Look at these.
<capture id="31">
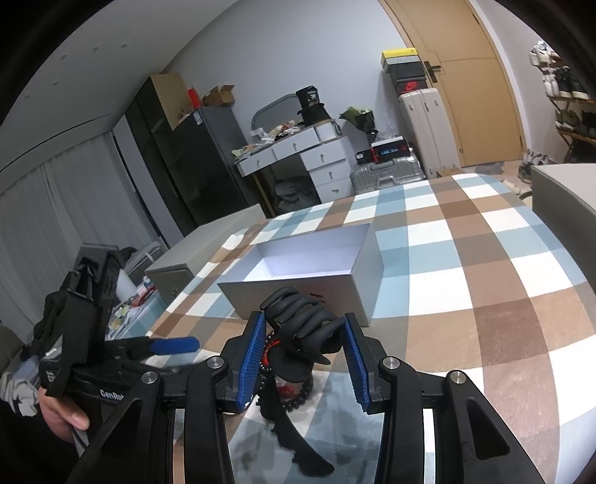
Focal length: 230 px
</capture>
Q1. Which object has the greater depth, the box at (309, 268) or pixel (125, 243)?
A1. Pixel (125, 243)

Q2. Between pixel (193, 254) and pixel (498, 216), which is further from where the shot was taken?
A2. Pixel (193, 254)

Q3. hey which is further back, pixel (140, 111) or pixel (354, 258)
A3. Pixel (140, 111)

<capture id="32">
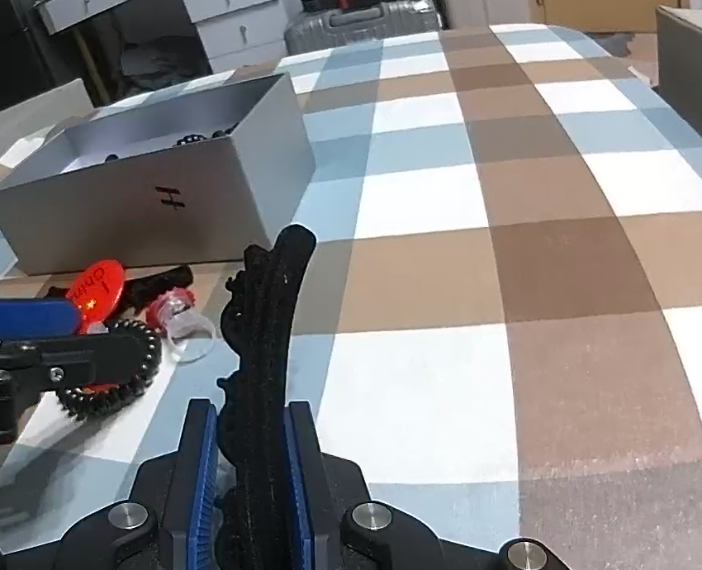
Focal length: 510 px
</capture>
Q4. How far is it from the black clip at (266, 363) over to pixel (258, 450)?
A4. 2.2 cm

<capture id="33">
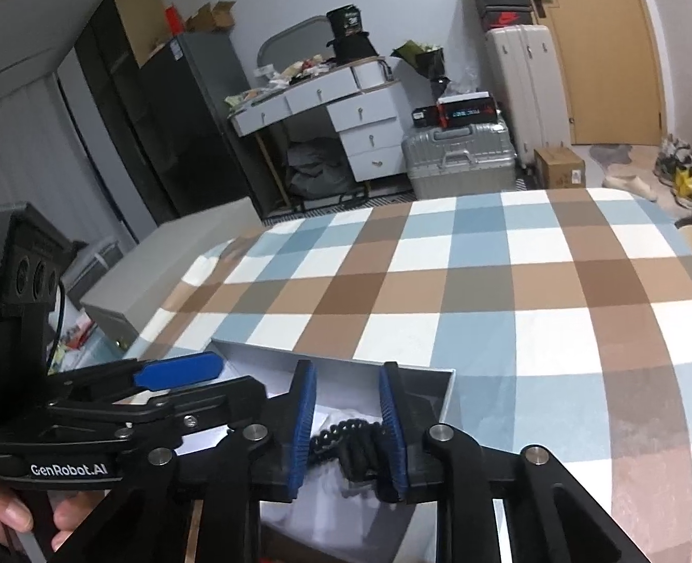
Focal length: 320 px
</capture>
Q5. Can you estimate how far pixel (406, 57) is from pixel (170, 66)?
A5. 144.1 cm

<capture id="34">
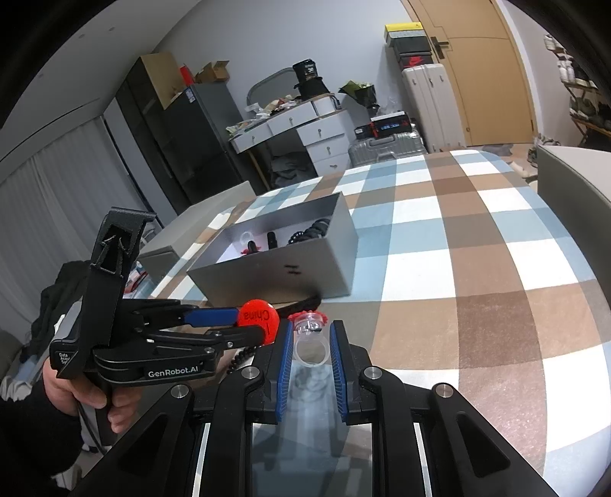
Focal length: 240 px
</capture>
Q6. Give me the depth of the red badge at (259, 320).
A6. 20.0 cm

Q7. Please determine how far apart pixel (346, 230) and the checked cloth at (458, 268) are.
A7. 11.4 cm

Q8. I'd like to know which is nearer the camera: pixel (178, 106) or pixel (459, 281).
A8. Pixel (459, 281)

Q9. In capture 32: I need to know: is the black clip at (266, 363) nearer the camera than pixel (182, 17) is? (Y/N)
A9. Y

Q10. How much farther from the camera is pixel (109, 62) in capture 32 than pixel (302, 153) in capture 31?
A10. 28.7 cm

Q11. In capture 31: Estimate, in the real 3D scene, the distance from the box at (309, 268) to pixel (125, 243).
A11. 363.9 cm

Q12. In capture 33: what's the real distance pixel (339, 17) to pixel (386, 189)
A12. 98.6 cm

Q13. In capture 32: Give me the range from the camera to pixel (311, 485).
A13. 8.8 cm

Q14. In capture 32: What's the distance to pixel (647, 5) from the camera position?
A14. 175.4 cm

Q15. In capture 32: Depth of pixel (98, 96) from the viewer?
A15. 193.7 cm

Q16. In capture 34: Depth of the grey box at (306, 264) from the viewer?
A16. 20.4 cm

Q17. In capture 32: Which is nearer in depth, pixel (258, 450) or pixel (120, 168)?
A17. Pixel (258, 450)

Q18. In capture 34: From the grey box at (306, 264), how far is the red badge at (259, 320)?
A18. 6.5 cm

